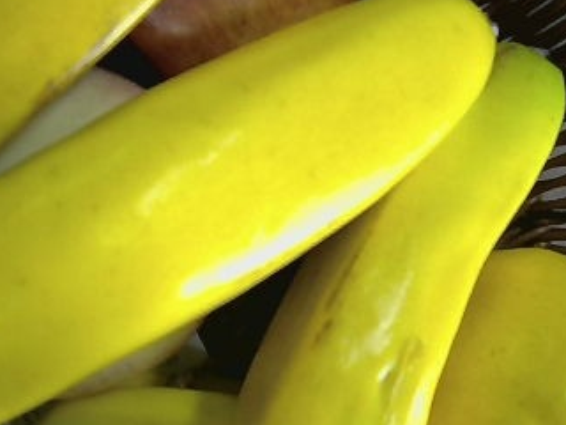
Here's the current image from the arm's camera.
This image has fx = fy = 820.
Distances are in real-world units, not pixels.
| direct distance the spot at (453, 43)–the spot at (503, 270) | 6.0cm |
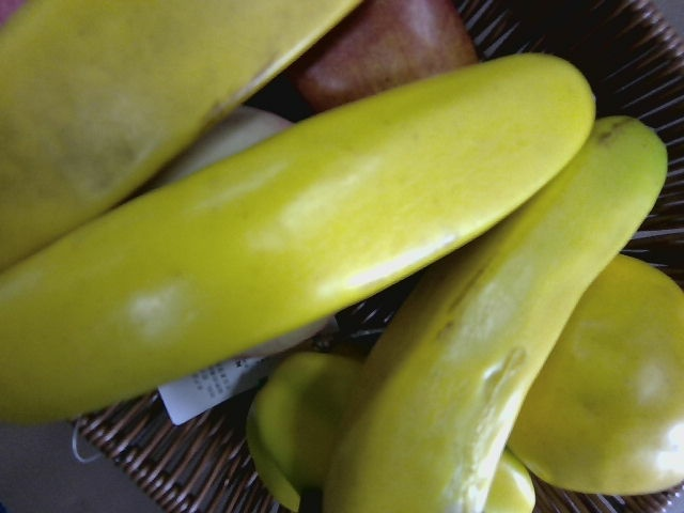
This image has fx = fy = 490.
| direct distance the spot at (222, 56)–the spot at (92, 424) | 14.6cm |
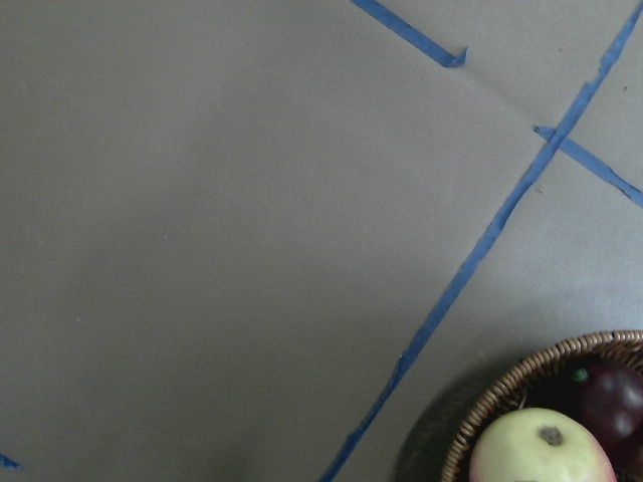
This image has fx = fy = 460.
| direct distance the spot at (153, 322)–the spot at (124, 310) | 2.1cm |
